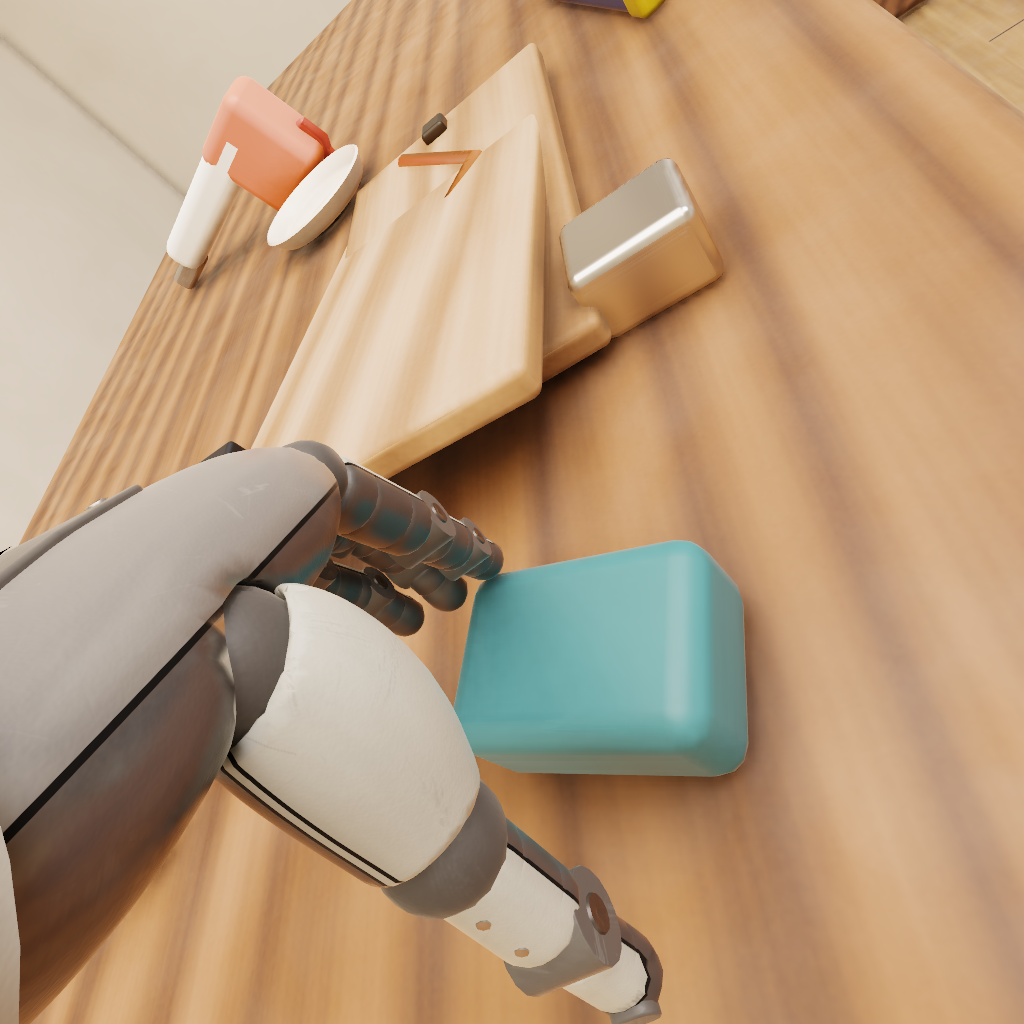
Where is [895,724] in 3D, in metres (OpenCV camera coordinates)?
(0.080, 0.045, 0.140)

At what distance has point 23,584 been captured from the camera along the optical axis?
0.062 meters

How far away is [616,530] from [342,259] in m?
0.317

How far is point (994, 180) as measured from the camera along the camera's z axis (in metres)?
0.191

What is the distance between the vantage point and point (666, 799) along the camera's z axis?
0.160m

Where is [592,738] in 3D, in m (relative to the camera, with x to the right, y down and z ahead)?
(0.017, 0.049, 0.144)

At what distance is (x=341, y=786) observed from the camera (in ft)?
0.243

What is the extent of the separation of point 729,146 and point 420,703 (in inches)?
11.04

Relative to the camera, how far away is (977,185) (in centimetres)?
19.3

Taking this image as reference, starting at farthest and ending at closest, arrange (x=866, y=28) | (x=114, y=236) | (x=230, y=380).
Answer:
(x=114, y=236) > (x=230, y=380) > (x=866, y=28)

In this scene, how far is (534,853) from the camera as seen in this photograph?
96mm

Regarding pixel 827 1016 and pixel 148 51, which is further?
pixel 148 51

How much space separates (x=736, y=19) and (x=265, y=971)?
17.37 inches

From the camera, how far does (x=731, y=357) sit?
0.218 meters

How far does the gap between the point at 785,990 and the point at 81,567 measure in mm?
144

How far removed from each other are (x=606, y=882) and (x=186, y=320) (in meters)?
0.720

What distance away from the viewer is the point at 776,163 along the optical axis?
0.252 metres

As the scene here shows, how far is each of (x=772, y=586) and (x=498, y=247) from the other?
17.5cm

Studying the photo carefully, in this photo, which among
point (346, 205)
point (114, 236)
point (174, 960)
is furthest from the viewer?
point (114, 236)

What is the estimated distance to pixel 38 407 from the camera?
1.607 meters

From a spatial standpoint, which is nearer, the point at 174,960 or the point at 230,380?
the point at 174,960

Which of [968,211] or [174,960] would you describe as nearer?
[968,211]

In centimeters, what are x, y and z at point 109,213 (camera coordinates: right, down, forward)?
(-124.0, -91.9, 205.2)
